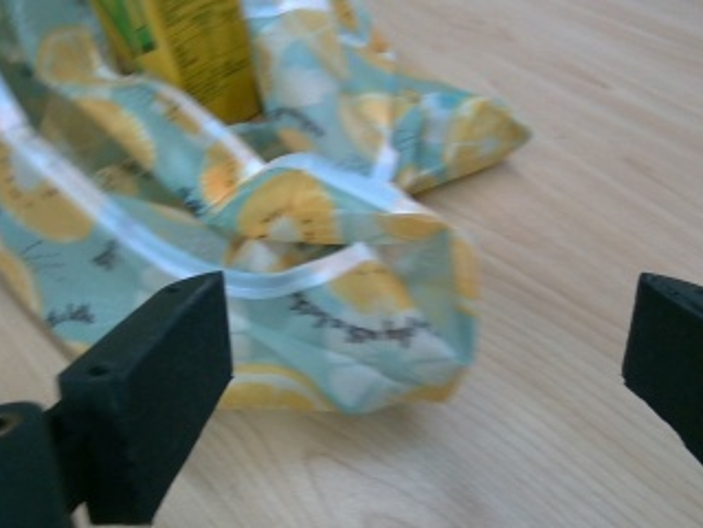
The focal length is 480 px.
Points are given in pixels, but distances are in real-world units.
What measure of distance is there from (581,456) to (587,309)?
63mm

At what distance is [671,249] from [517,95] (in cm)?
12.4

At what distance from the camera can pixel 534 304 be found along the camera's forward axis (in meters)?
0.20

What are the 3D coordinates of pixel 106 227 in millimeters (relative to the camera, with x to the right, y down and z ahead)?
(-83, -12, 169)

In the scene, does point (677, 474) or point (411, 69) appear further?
point (411, 69)

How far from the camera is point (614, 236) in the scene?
0.22 metres

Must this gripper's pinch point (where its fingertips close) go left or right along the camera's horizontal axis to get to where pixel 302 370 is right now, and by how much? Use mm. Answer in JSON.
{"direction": "left", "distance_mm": 32}

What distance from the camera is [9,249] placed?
7.44 inches

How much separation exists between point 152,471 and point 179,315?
0.075ft

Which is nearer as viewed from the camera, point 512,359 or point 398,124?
point 512,359

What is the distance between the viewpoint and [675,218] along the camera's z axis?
0.23 m

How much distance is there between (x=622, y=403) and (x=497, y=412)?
4.9cm

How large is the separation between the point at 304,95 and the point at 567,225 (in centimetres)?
13.6

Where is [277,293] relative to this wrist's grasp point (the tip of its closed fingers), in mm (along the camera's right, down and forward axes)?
(-39, 3, 36)

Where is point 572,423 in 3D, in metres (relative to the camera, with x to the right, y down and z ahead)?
(0.081, 0.059, 0.170)

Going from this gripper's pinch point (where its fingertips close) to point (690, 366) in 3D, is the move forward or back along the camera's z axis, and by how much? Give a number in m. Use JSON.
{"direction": "back", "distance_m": 0.036}

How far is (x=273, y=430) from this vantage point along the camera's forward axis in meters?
0.17

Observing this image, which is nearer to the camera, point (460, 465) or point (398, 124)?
point (460, 465)

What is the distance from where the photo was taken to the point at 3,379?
18.0 centimetres

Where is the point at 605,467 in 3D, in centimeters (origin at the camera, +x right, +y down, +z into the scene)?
(9.0, 7.2, 16.2)

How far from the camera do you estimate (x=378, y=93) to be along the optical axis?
214mm

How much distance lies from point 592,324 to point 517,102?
0.477 ft

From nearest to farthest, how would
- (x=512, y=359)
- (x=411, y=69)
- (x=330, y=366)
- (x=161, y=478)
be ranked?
1. (x=161, y=478)
2. (x=330, y=366)
3. (x=512, y=359)
4. (x=411, y=69)

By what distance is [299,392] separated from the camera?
0.15 meters

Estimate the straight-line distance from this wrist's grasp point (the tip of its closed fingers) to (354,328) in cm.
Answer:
3.8

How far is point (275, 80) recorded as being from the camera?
19.9 cm

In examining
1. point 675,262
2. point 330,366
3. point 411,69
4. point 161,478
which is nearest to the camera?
point 161,478
